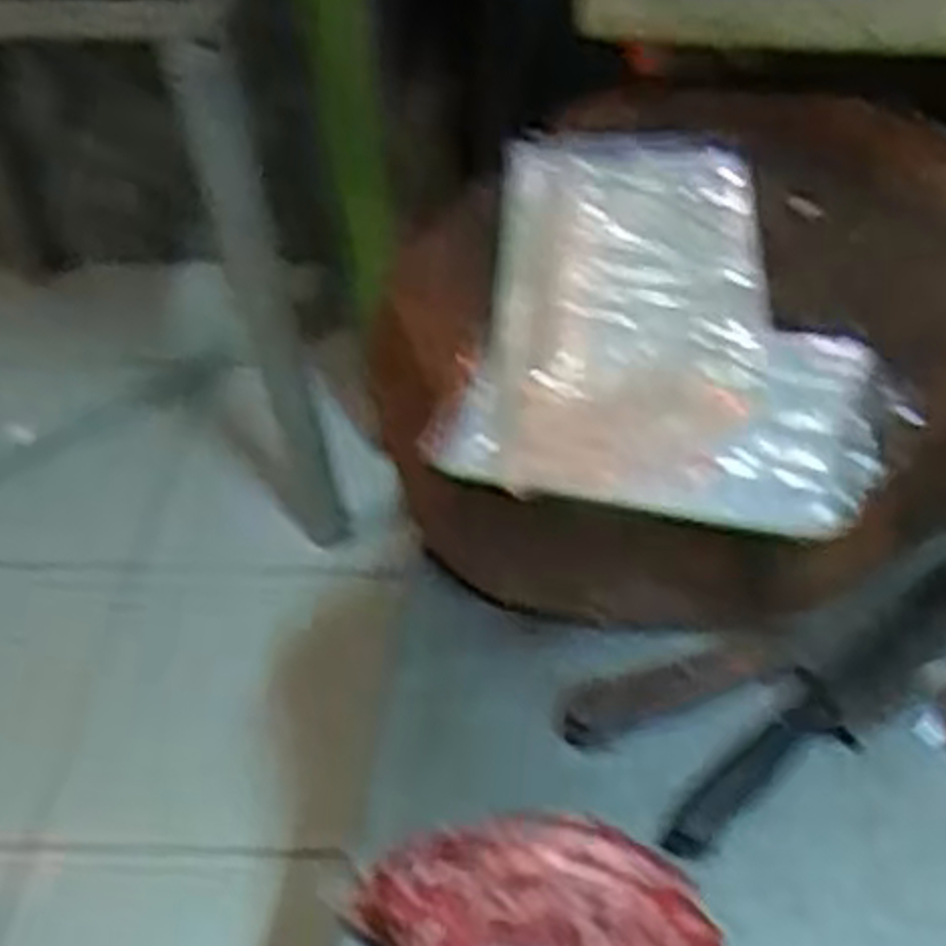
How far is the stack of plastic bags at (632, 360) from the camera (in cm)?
83.0
